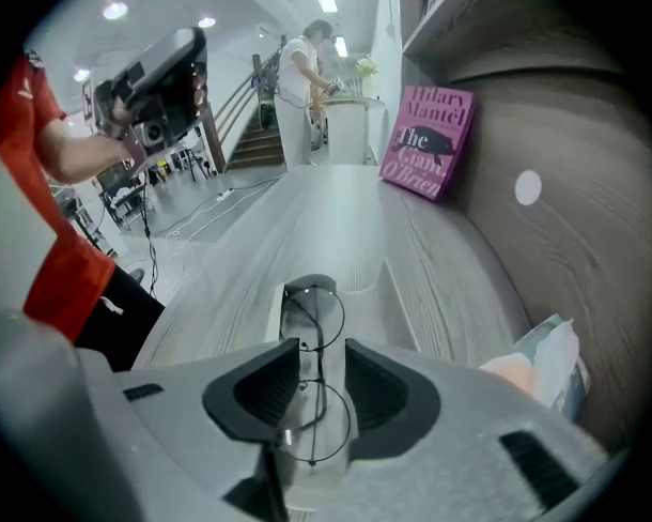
<question>The point at <253, 373> — depth in inches?</question>
<answer>approximately 2.3 inches</answer>
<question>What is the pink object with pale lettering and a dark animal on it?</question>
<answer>A book</answer>
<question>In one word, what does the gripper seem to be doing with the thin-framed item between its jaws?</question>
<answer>Grasping</answer>
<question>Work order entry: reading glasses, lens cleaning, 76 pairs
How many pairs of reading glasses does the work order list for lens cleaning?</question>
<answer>76 pairs</answer>
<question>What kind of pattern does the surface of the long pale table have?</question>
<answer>Wood grain</answer>
